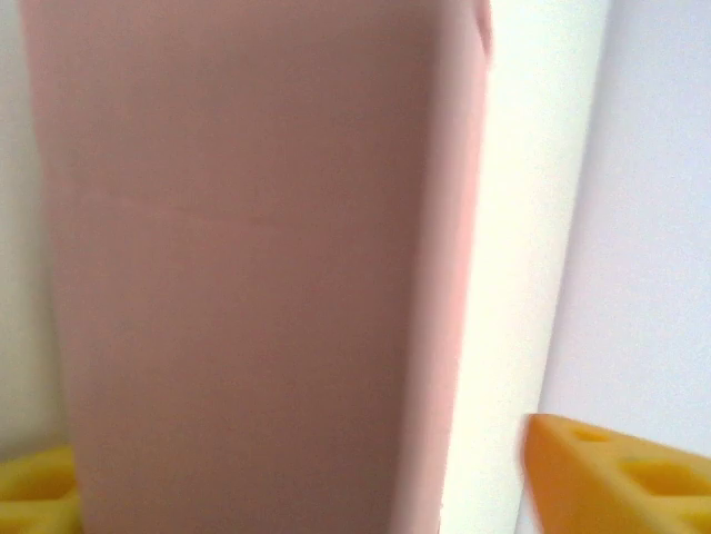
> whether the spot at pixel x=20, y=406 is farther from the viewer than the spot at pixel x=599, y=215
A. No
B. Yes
A
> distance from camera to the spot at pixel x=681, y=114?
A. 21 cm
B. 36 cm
B
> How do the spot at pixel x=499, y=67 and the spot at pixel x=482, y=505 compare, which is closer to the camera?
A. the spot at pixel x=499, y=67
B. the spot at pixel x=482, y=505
A
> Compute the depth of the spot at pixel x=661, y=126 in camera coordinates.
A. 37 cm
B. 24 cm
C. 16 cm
A
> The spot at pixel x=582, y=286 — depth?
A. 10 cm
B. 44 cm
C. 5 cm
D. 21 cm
B
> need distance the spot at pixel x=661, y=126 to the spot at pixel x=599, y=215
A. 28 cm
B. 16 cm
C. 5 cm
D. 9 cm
D
